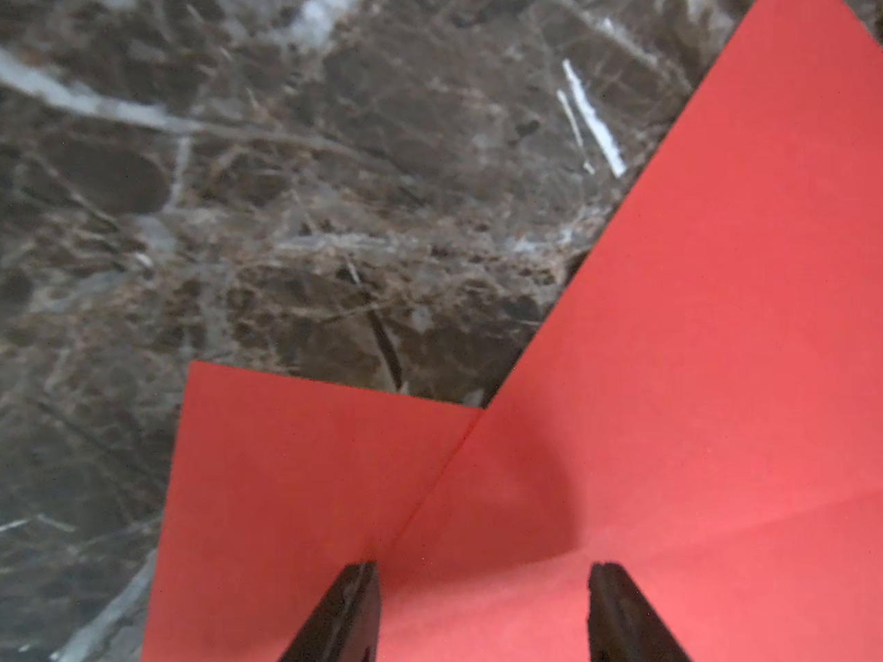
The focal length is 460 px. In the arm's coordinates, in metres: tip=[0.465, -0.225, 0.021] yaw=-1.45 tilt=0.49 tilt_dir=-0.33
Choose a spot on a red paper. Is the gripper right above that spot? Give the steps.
Red paper: pixel (824, 377)
Where the gripper would land: (477, 570)
Gap right in the image ≈ 0.087 m
Gap up in the image ≈ 0.038 m
Image right, in the arm's axes = (cos(yaw), sin(yaw)) = (cos(-1.45), sin(-1.45)) = (0.121, -0.993)
Image up, in the arm's axes = (-sin(yaw), cos(yaw)) = (0.993, 0.121)
Move = gap right · image right + gap up · image up = 0.087 · (0.121, -0.993) + 0.038 · (0.993, 0.121) = (0.048, -0.082) m
Target = tip + move = (0.465, -0.225) + (0.048, -0.082) = (0.513, -0.307) m
Distance to move = √(0.048² + (-0.082)²) = 0.095 m
Lined up (within 0.02 m)? 0.095 ≥ 0.02, so no
